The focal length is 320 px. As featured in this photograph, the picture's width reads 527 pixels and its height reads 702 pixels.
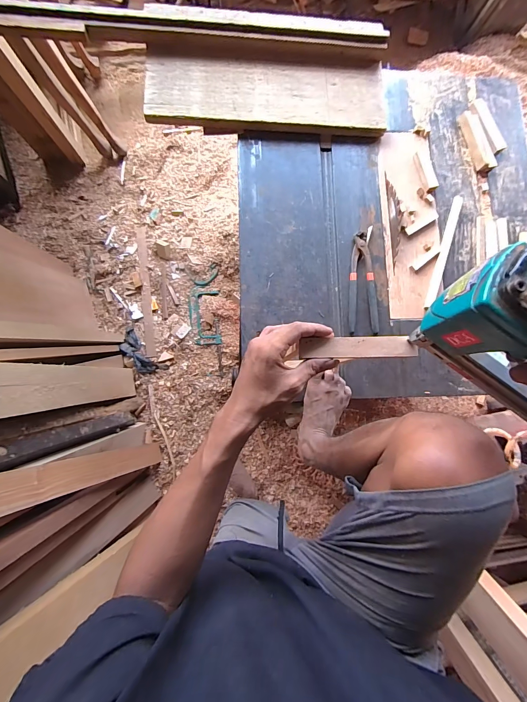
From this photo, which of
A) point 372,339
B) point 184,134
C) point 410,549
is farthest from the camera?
point 184,134

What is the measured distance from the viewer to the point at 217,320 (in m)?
1.32

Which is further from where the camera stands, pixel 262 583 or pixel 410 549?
pixel 262 583

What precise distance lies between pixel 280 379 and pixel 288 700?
0.25m

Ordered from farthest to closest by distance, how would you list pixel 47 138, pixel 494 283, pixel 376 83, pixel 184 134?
pixel 184 134
pixel 47 138
pixel 376 83
pixel 494 283

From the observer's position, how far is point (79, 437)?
2.873 feet

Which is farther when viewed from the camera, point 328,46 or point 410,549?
point 328,46

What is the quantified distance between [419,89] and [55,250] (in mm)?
1360

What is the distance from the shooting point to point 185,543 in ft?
1.08

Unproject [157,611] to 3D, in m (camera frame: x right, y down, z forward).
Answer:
(-0.102, 0.251, 0.311)

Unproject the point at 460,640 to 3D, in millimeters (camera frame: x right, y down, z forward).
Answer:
(529, 777, 869)

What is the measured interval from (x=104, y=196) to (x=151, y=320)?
2.095 feet

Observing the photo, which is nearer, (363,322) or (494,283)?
(494,283)

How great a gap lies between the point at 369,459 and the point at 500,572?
163.0cm

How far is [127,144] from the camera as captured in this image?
1.53 meters

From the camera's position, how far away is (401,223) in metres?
0.74

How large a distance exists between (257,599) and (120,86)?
212.9 cm

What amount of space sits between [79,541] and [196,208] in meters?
1.26

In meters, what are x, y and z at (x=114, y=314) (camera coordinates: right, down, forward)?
(-0.619, -0.152, 1.348)

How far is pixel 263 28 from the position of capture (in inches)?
28.90

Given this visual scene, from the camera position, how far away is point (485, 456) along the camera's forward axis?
27.7 centimetres

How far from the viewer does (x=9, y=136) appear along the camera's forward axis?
148.9cm

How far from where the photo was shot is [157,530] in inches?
12.88
